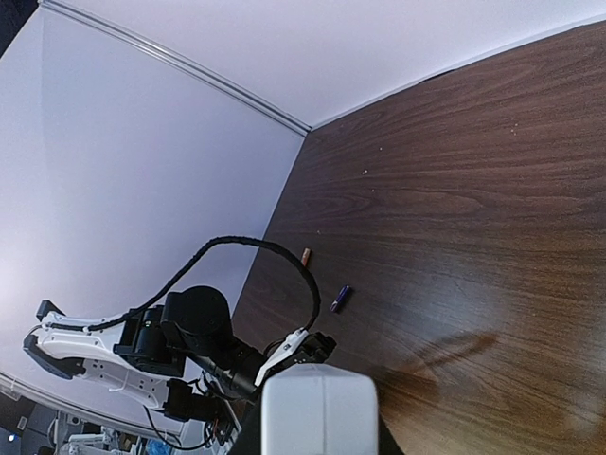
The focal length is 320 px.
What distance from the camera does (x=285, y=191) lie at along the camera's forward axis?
84.7cm

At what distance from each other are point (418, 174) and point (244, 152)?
574mm

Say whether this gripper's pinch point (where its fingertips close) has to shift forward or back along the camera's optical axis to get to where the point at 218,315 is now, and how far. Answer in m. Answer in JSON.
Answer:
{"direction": "forward", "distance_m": 0.204}

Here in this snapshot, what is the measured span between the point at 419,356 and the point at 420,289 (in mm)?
76

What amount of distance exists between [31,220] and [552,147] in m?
1.019

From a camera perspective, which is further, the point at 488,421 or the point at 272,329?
the point at 272,329

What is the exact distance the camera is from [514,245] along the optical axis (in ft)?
0.856

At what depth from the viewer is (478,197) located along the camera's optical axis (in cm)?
32.0

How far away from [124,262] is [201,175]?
0.306 meters

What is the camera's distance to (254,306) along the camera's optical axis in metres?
0.711

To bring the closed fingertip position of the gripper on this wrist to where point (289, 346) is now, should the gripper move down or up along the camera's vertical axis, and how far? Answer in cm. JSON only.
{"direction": "down", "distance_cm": 5.9}

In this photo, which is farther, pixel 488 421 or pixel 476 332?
pixel 476 332

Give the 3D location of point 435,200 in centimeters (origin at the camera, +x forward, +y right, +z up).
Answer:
(37.8, 15.8, 3.1)

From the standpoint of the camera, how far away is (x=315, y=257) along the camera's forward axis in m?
0.570

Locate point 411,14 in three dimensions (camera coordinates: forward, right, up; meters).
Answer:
(0.404, 0.160, 0.325)

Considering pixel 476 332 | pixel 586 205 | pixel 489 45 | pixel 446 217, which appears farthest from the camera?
pixel 489 45

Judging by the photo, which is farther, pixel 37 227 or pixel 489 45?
pixel 37 227

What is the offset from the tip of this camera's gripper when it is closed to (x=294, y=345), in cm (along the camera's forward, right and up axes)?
(18.6, -1.3, -5.4)

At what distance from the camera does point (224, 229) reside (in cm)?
85.0

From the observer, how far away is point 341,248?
1.685ft

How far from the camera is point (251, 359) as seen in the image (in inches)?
13.09

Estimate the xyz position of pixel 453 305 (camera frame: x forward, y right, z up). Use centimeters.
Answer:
(29.6, 14.7, -8.1)

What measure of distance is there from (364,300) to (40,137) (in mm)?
859

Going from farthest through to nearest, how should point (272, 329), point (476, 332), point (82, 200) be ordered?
point (82, 200) → point (272, 329) → point (476, 332)

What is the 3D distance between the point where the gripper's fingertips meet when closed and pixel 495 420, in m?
0.219

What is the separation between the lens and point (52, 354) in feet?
1.149

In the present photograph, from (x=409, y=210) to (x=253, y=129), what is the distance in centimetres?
61.0
